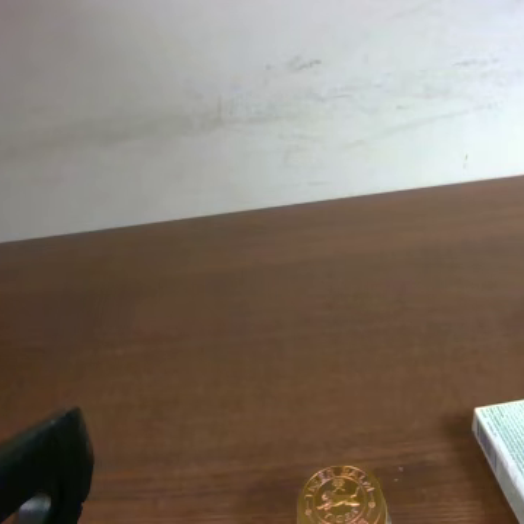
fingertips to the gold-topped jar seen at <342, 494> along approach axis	70 mm
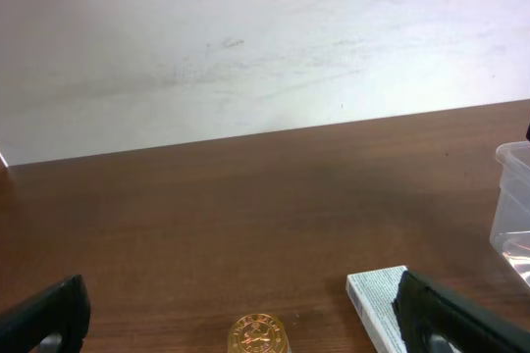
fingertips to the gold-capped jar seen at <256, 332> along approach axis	70 mm
